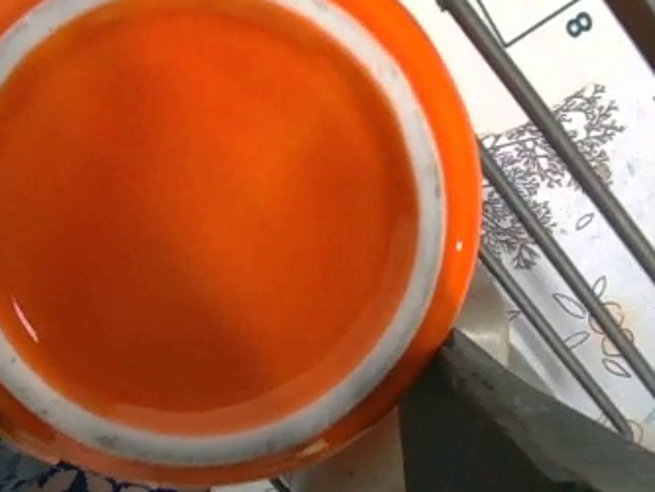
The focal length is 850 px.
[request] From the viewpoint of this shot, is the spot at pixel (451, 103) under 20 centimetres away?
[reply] Yes.
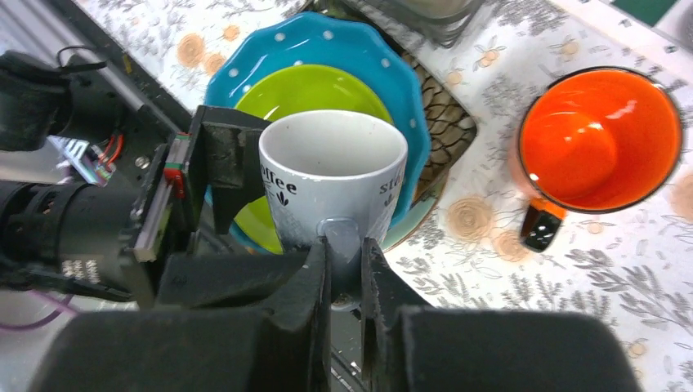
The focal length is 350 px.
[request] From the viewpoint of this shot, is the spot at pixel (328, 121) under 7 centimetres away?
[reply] No.
